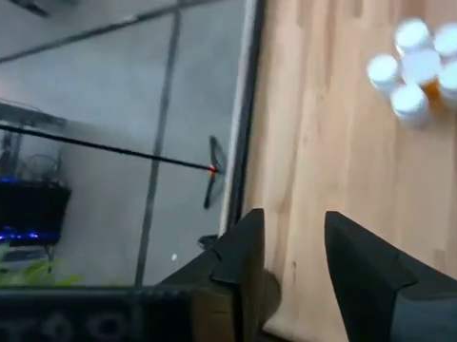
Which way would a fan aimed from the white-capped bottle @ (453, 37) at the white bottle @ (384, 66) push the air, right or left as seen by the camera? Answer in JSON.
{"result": "left"}
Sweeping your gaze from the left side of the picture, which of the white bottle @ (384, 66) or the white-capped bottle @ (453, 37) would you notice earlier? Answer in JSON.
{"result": "the white bottle"}
